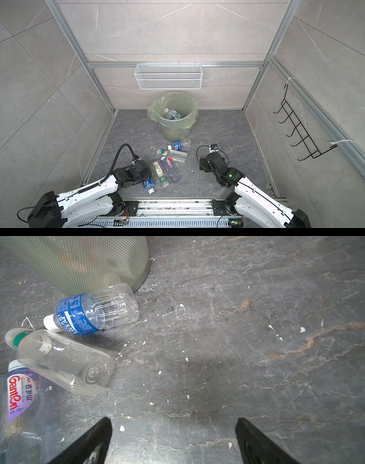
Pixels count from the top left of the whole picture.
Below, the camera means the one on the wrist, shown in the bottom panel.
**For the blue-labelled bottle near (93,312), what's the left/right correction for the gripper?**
130 mm left

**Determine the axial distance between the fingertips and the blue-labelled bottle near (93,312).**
151 mm

